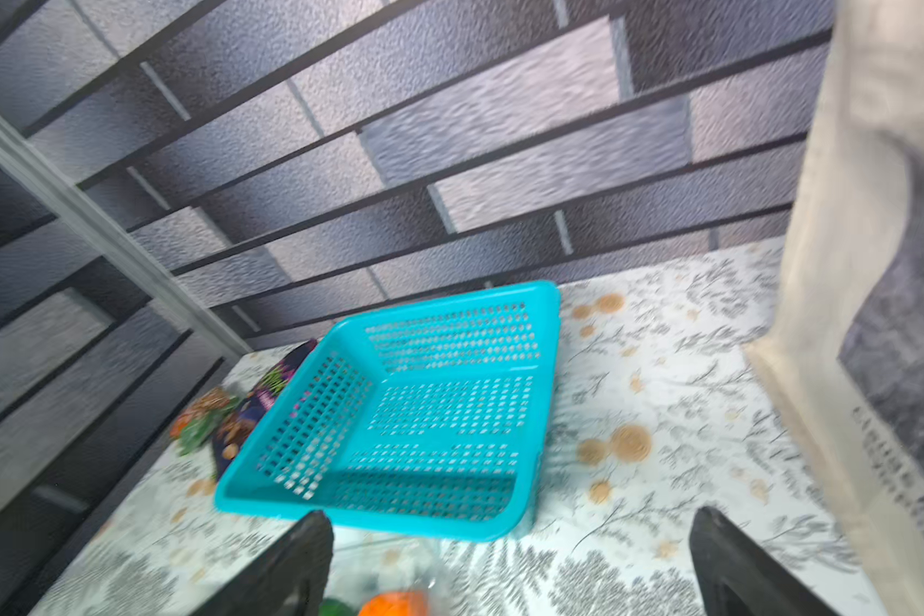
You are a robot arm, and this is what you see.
Query: How much more must the gripper move forward for its fingers to be level with the teal basket at x=398, y=436?
Result: Approximately 12.1 inches.
Query: From the wrist camera, does the teal basket at x=398, y=436 show up left or right of the gripper?
Result: Left.
